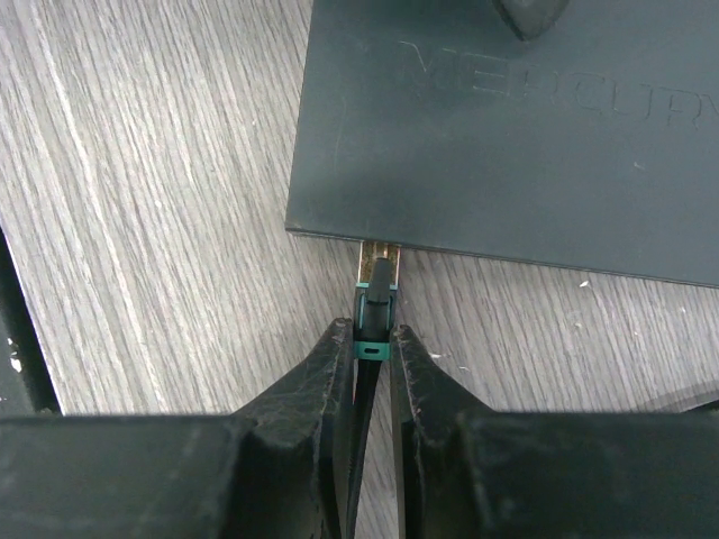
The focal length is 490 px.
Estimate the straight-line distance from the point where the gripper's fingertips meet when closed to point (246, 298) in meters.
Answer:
0.041

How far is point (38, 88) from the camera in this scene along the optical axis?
0.502 feet

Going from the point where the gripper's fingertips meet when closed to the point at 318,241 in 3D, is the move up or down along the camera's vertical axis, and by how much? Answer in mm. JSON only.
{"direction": "up", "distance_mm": 29}

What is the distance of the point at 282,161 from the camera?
0.156m

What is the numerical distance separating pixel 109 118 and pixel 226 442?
147 mm

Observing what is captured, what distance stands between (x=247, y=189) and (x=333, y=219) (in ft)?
0.132

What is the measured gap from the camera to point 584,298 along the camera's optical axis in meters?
0.160

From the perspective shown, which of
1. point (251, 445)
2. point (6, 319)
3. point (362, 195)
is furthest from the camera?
point (6, 319)

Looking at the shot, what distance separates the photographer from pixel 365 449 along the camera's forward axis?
0.494 ft

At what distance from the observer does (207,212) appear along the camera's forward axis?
15.5cm

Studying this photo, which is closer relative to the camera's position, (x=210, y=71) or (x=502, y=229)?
(x=502, y=229)

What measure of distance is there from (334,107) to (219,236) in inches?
2.18

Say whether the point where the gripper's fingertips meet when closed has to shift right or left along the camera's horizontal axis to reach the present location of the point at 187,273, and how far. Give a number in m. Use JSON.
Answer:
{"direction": "left", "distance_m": 0.058}

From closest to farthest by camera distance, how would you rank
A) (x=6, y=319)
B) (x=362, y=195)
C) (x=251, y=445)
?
(x=251, y=445) → (x=362, y=195) → (x=6, y=319)

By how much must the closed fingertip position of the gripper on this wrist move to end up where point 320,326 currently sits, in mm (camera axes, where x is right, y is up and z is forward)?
(-16, 2, 7)

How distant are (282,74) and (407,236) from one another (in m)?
0.070

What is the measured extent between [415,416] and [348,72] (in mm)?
94

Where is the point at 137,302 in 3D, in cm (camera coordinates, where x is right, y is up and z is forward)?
(-6.9, -1.0, 15.3)

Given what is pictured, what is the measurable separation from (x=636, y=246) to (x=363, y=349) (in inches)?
3.28

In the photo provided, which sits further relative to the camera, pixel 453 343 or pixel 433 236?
pixel 453 343

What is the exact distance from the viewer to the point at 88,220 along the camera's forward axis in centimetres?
15.3

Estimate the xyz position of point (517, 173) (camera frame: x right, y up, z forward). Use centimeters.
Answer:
(4.4, 2.7, 13.2)

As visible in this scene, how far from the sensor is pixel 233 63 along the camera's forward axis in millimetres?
156

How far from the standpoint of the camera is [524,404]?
158 mm

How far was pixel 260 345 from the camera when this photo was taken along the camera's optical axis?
15.5 cm

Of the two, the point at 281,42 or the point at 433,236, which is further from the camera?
the point at 281,42

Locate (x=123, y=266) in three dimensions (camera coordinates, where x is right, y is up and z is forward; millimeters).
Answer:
(-73, 1, 153)
